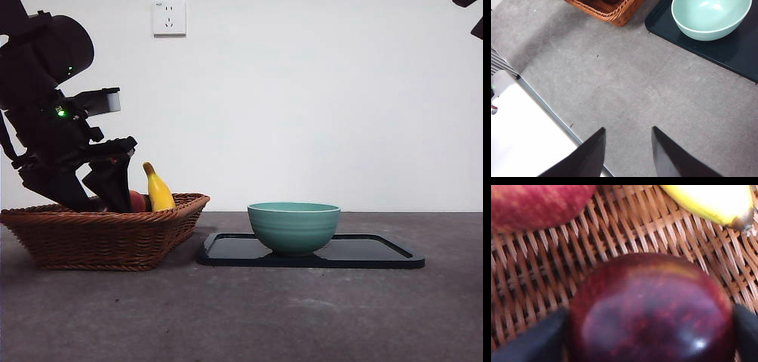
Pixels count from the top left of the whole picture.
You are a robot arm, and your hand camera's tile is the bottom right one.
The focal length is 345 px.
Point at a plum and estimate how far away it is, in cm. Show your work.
Position in the image: (649, 335)
Opposite edges: (568, 334), (734, 334)
Span in pixels = 734 − 568 = 166 px
Real span ≈ 5.1 cm
Depth = focal length × real span / span in pixels = 345 × 5.1 / 166 = 10.6 cm
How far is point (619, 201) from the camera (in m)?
0.181
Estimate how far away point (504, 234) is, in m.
0.169
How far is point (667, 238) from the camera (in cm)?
17.8
